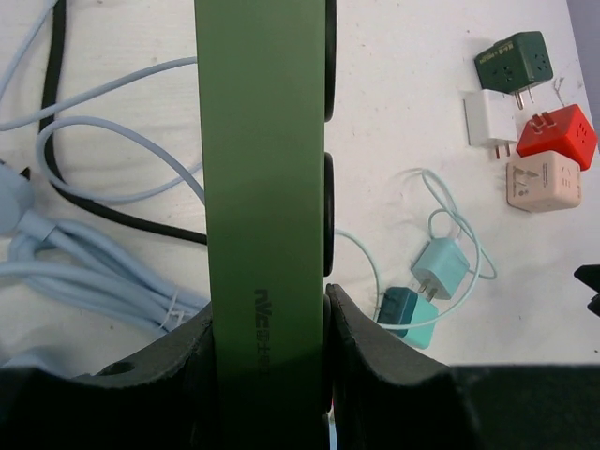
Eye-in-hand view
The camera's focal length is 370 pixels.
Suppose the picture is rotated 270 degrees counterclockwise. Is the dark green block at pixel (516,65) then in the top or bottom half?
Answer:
bottom
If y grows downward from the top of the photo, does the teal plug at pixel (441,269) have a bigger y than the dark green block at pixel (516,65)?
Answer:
yes
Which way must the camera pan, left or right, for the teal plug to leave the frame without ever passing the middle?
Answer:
left
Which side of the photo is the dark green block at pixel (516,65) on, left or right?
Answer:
right
